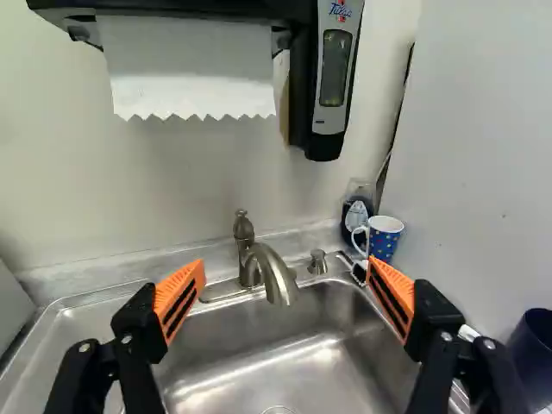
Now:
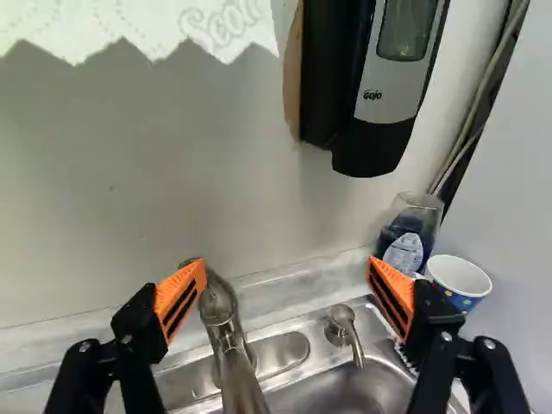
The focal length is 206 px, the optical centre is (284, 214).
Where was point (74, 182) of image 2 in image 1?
[173, 163]
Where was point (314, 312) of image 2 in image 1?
[301, 259]
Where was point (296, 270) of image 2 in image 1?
[289, 228]
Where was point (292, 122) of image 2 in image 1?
[284, 134]
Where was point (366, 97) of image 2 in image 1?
[316, 122]
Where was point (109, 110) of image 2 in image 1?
[196, 128]
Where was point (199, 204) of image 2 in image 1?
[233, 179]
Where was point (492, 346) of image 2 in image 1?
on the gripper
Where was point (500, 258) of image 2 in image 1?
[408, 211]
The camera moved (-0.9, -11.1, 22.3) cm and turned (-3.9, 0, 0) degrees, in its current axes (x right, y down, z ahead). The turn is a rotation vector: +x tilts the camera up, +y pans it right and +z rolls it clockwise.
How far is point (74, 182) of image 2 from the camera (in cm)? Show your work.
In image 1: (173, 163)
Lens distortion: small
Without the rotation = (173, 163) rotated by (3.9, 0, 0) degrees = (171, 148)
Parallax in x = 171 − 74 = 97 px
Pixels from centre = 171 − 284 = -113 px
Depth = (focal length × move right − pixels from centre × move ahead) / parallax = (206 × (-0.9) − (-113) × 22.3) / 97 = (-185.4 − (-2519.9)) / 97 = 2334.5 / 97 = 24.1 cm
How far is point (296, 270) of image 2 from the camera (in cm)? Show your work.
In image 1: (289, 228)
Lens distortion: small
Without the rotation = (289, 228) rotated by (3.9, 0, 0) degrees = (289, 214)
Parallax in y = 214 − 270 = -56 px
Pixels from centre = 214 − 214 = 0 px
Depth = (focal length × move down − pixels from centre × move ahead) / parallax = (206 × (-11.1) − 0 × 22.3) / (-56) = (-2286.6 − 0) / (-56) = -2286.6 / (-56) = 40.8 cm
